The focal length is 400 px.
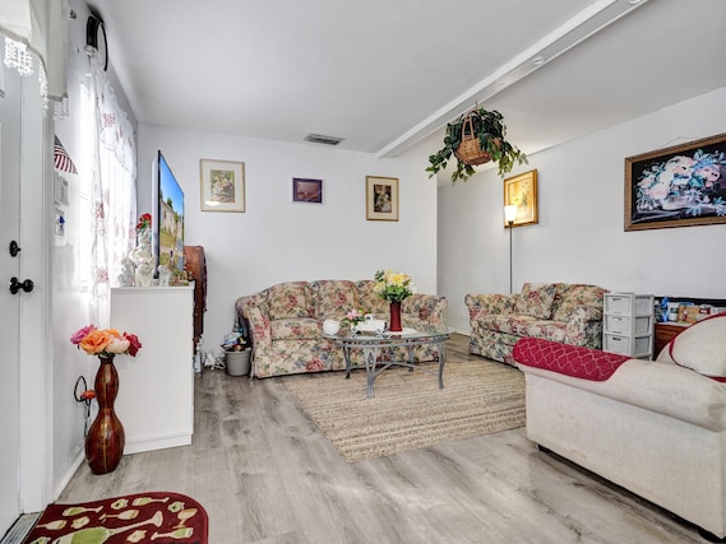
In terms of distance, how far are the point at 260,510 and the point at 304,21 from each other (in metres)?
2.72

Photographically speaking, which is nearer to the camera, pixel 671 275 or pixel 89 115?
pixel 89 115

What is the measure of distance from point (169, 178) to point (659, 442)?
3282 mm

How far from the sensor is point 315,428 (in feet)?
8.50

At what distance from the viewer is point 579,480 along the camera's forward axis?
76.7 inches

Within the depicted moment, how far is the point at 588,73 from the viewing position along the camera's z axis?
3.15m

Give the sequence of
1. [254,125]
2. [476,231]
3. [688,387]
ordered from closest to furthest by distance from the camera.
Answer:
1. [688,387]
2. [254,125]
3. [476,231]

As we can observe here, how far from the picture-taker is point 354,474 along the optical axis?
2.01 m

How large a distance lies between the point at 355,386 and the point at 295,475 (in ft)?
5.08

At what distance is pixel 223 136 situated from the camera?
4638 mm

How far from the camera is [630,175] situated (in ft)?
13.5

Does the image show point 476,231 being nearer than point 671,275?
No

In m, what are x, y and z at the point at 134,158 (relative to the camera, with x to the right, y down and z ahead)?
(-2.28, -1.13, 3.95)

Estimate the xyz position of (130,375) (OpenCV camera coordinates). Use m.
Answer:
(-1.33, 0.59, 2.27)

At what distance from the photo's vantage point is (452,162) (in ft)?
18.5

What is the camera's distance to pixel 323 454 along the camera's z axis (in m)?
2.23

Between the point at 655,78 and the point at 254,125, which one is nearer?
the point at 655,78

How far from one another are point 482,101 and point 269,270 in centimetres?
296

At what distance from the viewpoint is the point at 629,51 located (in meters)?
2.83

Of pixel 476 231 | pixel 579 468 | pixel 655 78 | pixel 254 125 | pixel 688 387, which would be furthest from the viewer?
pixel 476 231

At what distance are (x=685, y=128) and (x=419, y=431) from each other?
3.66 metres

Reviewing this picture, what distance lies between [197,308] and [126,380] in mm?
1691

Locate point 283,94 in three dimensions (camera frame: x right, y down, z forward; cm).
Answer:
(-71, -159, 356)
